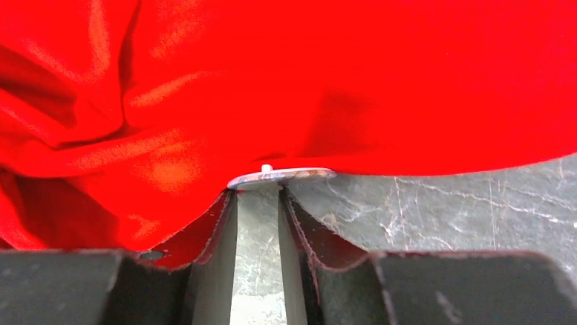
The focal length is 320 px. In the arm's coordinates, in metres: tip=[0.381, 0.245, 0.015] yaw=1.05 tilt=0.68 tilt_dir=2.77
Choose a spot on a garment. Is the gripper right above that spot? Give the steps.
Garment: at (138, 85)
Spot straight below the gripper: (258, 191)
Offset right in the image ≈ -0.051 m
Offset up in the image ≈ 0.049 m
Image right, in the arm's axes = (cos(yaw), sin(yaw)) = (cos(1.05), sin(1.05)) = (0.498, 0.867)
Image up, in the arm's axes = (-sin(yaw), cos(yaw)) = (-0.867, 0.498)
Move = offset right * image right + offset up * image up = -0.051 * (0.498, 0.867) + 0.049 * (-0.867, 0.498) = (-0.068, -0.020) m
Goal = tip + move = (0.381, 0.245) + (-0.068, -0.020) = (0.313, 0.225) m
Distance to move = sqrt((-0.068)^2 + (-0.020)^2) = 0.071 m
Lined up (within 0.02 m)? 0.071 >= 0.02, so no
